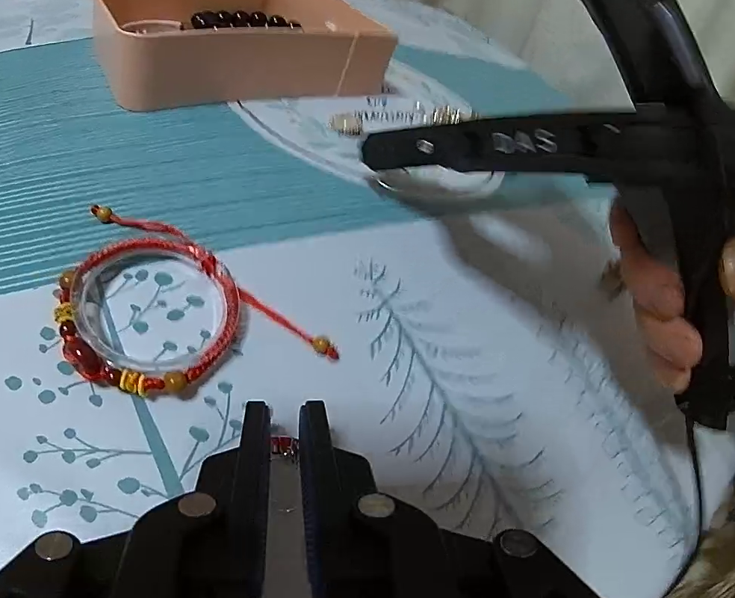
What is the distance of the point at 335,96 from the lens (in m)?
0.283

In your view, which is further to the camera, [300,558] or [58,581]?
[300,558]

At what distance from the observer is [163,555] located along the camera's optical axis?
0.060 metres

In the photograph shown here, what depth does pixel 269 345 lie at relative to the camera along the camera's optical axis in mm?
154

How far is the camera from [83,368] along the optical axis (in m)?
0.114

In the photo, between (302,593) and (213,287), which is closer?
(302,593)

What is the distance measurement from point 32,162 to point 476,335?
21.6 centimetres

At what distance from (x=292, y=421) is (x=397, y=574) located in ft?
0.273

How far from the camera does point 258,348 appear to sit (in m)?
0.152

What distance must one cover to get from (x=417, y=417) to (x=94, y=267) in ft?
0.411

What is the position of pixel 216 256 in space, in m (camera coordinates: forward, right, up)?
(0.168, -0.057, 0.016)

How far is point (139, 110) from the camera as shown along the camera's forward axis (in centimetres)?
20.8

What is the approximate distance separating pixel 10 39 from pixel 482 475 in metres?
0.400

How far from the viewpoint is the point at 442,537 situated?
72mm

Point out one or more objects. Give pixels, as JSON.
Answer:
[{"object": "clear bangle", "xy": [150, 318]}, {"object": "red stone", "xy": [281, 447]}]

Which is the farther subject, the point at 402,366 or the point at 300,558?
the point at 402,366

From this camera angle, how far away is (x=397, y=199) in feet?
0.763

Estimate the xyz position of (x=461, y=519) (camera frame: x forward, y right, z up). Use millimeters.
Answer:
(141, 35, -73)
